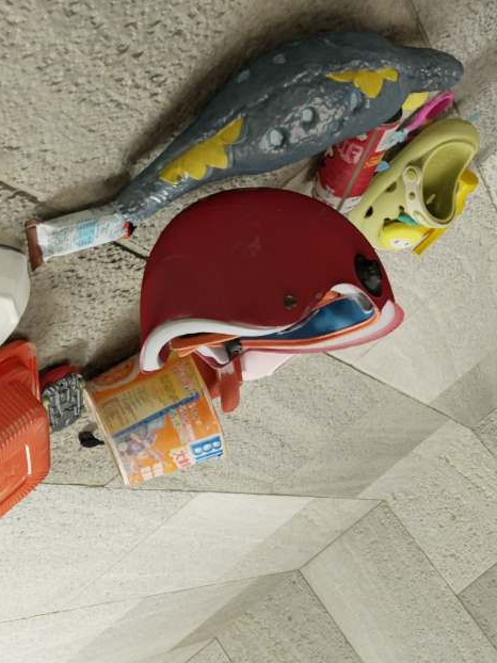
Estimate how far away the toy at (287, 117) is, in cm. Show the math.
Edges: (110, 205), (454, 57)
Real span: about 31.2 cm
Apparent span = sqrt((454 - 110)^2 + (205 - 57)^2) = 374 px
Focal length: about 980 px
Distance = focal length * real span / apparent span = 980 * 31.2 / 374 = 81.8 cm
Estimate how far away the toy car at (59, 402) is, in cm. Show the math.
Edges: (61, 365), (61, 430)
Real span: about 6.8 cm
Apparent span = 430 - 365 = 65 px
Distance = focal length * real span / apparent span = 980 * 6.8 / 65 = 102.5 cm
